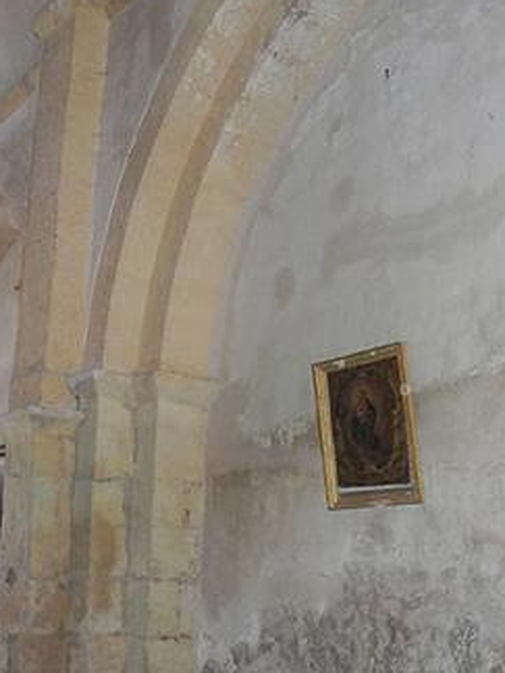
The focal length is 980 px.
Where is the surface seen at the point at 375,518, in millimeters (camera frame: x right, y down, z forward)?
(589, 876, 4676)

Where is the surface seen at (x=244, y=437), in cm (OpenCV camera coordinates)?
(-5, 59, 564)

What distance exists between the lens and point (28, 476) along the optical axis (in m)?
5.84

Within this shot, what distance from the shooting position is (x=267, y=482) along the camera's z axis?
17.7ft

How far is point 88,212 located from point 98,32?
1259 mm

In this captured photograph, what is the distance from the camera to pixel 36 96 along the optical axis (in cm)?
753

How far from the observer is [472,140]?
4.55 meters

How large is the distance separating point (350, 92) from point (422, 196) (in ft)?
3.17

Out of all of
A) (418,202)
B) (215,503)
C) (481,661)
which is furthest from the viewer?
(215,503)

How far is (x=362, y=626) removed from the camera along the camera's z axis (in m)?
4.64

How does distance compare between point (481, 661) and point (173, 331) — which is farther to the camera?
point (173, 331)

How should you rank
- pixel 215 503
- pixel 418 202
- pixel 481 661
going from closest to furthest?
pixel 481 661 → pixel 418 202 → pixel 215 503

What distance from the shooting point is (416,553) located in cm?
442

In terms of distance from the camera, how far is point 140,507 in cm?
573

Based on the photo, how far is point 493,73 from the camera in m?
4.52

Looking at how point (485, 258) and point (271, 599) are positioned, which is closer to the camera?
point (485, 258)

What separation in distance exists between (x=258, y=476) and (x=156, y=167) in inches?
75.8

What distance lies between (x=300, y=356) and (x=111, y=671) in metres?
2.14

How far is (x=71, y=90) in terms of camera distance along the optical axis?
6430 millimetres

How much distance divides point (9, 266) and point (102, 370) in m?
3.86

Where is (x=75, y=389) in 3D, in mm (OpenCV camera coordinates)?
(-1093, 329, 6015)

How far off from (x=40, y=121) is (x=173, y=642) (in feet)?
11.7

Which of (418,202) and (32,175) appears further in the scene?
(32,175)
